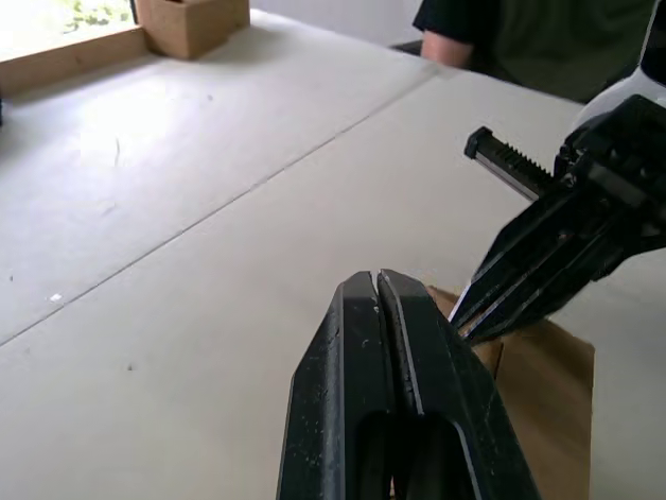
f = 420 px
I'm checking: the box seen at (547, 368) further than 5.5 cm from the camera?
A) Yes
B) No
A)
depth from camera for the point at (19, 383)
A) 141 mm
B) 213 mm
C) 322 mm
B)
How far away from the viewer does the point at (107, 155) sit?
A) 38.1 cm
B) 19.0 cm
A)
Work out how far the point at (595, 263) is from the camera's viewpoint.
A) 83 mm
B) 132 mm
B)
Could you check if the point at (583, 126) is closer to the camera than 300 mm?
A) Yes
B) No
A)
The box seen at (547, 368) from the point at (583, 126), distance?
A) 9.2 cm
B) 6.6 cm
A)
